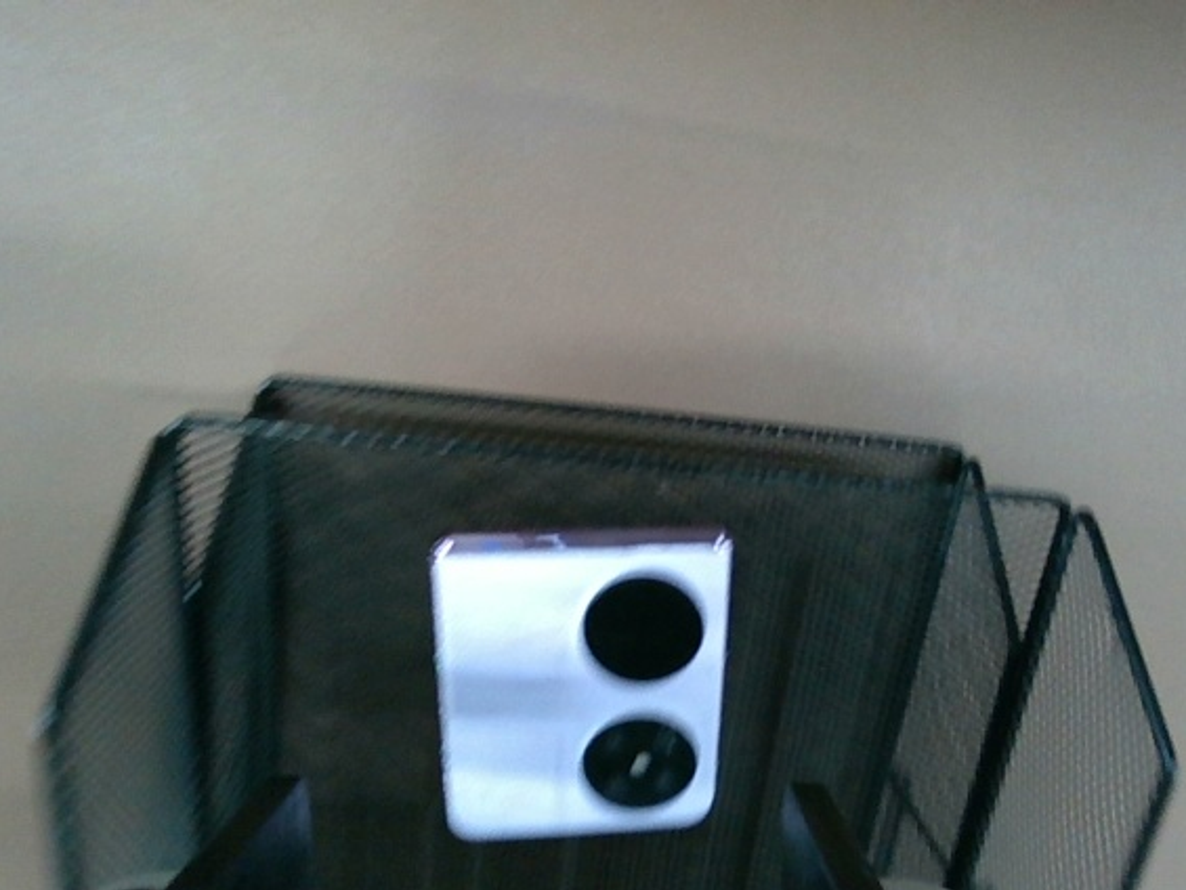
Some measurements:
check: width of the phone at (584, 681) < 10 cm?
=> Yes.
